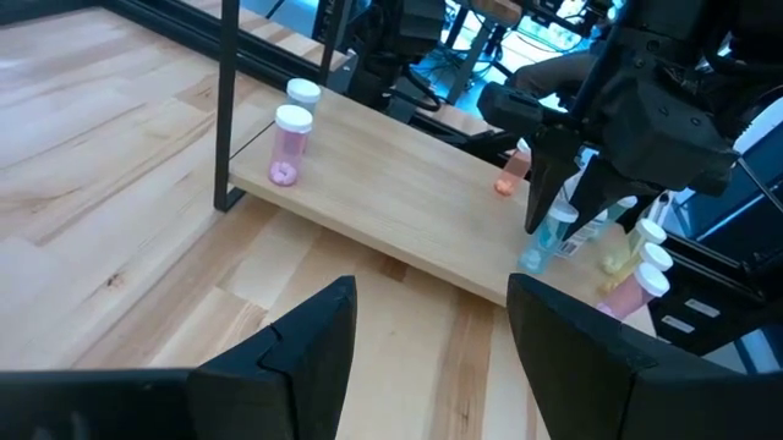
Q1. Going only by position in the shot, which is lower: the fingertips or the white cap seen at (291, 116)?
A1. In the shot, the fingertips appear lower than the white cap seen at (291, 116).

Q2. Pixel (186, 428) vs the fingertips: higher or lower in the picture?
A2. Pixel (186, 428) is lower in the picture.

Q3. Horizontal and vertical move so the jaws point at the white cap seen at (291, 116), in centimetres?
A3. Roughly 8.6 cm left and 3.0 cm up.

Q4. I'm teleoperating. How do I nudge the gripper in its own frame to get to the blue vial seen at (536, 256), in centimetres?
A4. You'd move 11.1 cm right, 8.8 cm down and 21.7 cm forward.

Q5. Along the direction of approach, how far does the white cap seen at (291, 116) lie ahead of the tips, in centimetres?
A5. Around 19.9 cm to go.

